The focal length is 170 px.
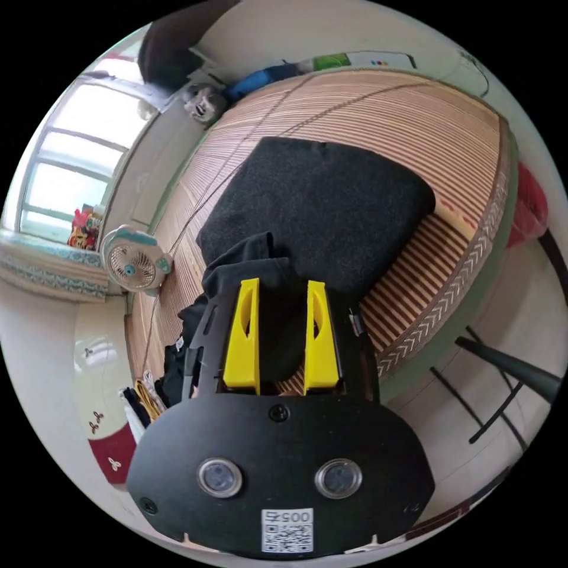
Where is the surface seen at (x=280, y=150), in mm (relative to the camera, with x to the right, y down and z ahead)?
(-11, -277, 267)

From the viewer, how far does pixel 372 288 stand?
0.215 m

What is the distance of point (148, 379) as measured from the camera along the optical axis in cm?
56.2

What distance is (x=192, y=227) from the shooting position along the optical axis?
1.843ft

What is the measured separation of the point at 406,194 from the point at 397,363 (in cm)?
22.7

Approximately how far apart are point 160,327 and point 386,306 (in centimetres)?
89.7

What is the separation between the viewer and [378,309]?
208 millimetres

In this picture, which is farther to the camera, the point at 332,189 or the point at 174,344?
the point at 174,344

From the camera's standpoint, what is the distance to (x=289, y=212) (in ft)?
0.839

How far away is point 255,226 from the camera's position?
0.973 ft

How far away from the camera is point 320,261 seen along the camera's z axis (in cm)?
21.6

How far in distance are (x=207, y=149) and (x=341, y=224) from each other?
103.6cm

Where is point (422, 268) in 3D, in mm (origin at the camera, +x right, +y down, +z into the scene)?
(188, -27, 180)

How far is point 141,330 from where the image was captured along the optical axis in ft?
3.168

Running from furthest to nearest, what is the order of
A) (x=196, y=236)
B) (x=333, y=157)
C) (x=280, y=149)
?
(x=196, y=236) → (x=280, y=149) → (x=333, y=157)

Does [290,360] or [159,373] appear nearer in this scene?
[290,360]

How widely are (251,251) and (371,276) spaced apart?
0.599 feet

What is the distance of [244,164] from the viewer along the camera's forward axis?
31.8 cm

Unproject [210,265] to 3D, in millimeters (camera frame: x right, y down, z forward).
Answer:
(-156, -48, 323)

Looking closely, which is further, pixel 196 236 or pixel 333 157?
pixel 196 236

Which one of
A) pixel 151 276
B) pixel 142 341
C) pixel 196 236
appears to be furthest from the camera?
pixel 142 341

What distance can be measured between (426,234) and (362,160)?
13.8 cm

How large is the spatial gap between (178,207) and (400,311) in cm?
106.1
